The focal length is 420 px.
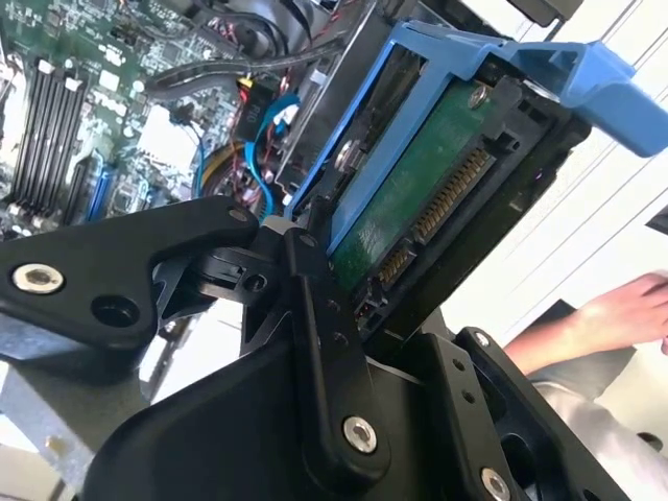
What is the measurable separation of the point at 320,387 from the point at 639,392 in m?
1.185

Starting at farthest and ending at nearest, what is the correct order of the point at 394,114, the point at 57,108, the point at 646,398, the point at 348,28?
1. the point at 646,398
2. the point at 57,108
3. the point at 348,28
4. the point at 394,114

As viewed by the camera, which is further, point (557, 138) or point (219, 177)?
point (219, 177)

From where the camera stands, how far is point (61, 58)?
1.071ft

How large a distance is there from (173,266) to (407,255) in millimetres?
56

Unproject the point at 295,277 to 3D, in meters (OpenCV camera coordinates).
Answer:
(-0.008, 0.007, 0.096)

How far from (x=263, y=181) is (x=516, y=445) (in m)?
0.228

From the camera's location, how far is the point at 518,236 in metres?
0.424

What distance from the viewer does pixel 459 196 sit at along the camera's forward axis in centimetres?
9.4

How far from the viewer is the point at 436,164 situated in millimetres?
102

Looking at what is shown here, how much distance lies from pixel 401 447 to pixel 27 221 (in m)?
0.442

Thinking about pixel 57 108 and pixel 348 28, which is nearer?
pixel 348 28

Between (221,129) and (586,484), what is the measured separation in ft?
1.120

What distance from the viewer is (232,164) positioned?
12.57 inches

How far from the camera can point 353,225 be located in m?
0.127

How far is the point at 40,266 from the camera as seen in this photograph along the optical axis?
6.7 centimetres

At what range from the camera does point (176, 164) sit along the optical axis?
1.207 feet

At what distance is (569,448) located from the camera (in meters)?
0.091

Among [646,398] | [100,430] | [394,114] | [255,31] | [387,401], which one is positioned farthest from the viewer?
[646,398]

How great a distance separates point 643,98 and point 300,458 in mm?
82

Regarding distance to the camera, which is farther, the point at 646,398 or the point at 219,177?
the point at 646,398

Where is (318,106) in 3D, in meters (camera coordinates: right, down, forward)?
(-0.007, -0.075, 0.219)

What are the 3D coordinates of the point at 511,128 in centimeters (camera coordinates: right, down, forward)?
(3.7, -2.5, 8.5)
